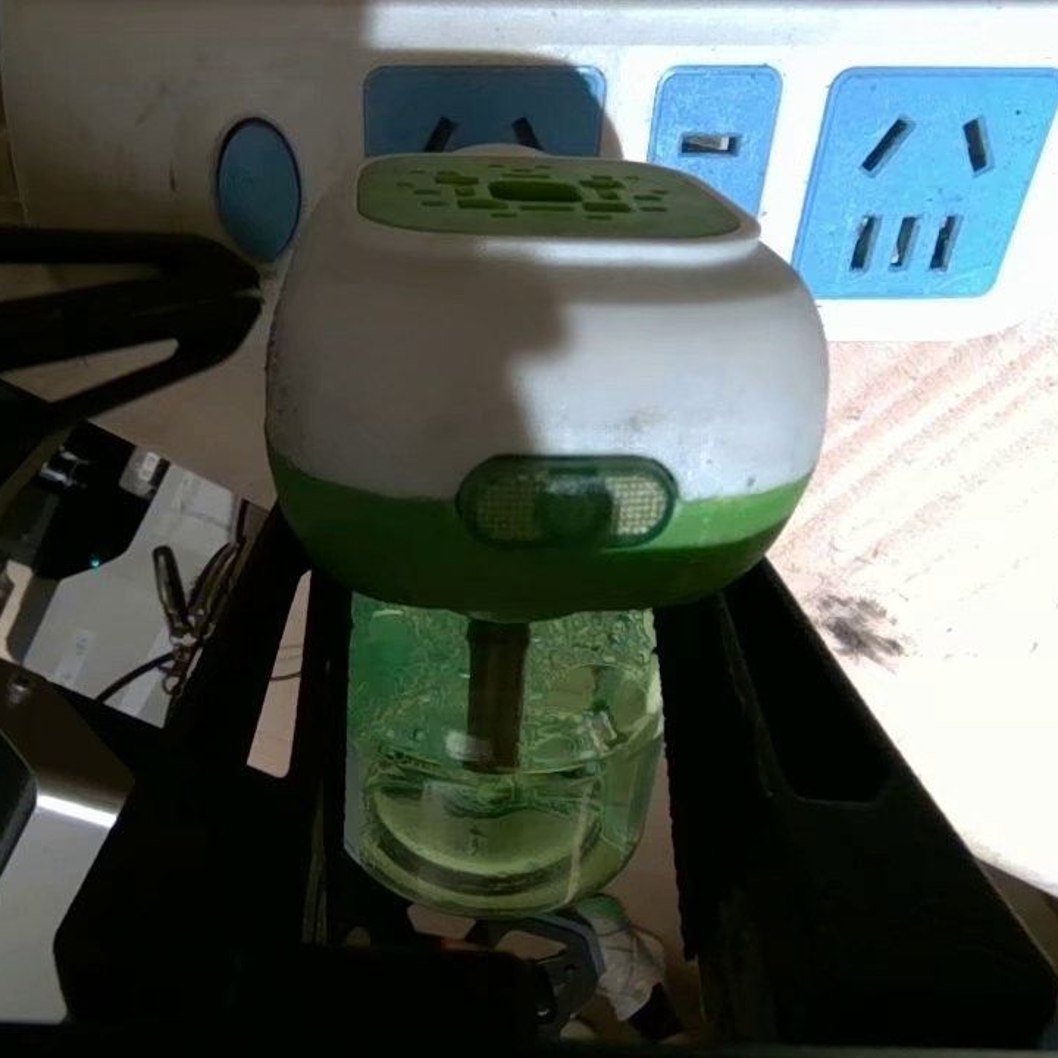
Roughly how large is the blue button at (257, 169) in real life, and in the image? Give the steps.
True size ≈ 2.4 cm
Opposite edges: (254, 119), (263, 260)
Apparent size = sqrt((263 - 254)^2 + (260 - 119)^2) = 141 px
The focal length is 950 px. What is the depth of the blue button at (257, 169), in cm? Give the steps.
Distance from the camera = focal length * true size / apparent size = 950 * 2.4 / 141 = 16.2 cm
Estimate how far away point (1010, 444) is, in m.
0.218
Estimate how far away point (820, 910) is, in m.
0.069
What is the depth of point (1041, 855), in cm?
30.8
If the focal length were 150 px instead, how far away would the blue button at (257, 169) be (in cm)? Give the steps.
Distance from the camera = focal length * true size / apparent size = 150 * 2.4 / 141 = 2.6 cm
